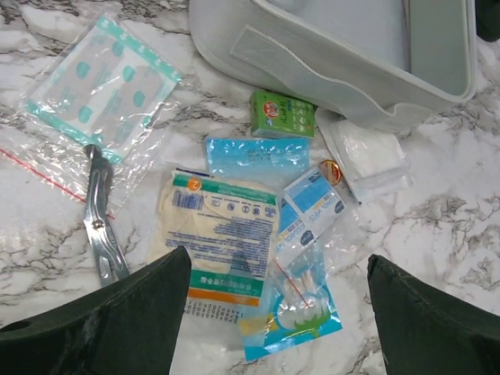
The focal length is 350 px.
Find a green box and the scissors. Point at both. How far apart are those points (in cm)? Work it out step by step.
Green box: pixel (281, 116), depth ≈ 30.5 cm
Scissors: pixel (111, 263), depth ≈ 24.0 cm
Difference across the image ≈ 16.5 cm
Depth difference = 30.5 − 24.0 = 6.5 cm
Total distance = √(difference across the image² + depth difference²) = √(16.5² + 6.5²) = 17.7 cm
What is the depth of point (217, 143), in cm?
28.6
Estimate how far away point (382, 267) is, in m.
0.130
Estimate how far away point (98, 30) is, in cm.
25.1
